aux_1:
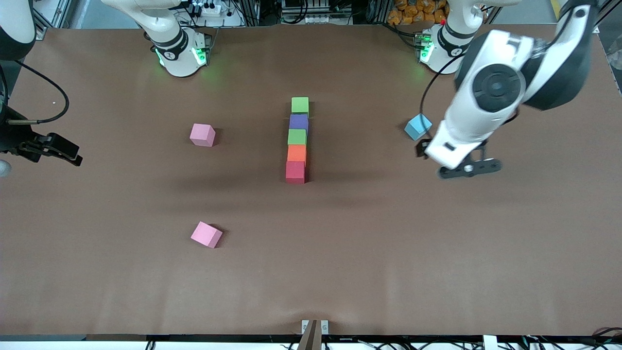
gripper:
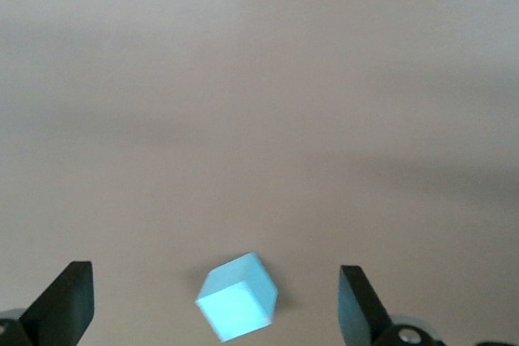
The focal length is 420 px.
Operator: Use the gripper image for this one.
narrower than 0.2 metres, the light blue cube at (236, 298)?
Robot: yes
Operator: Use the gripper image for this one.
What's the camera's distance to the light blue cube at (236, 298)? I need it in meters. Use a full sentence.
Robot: The camera sees the light blue cube at (236, 298) at a depth of 0.445 metres.
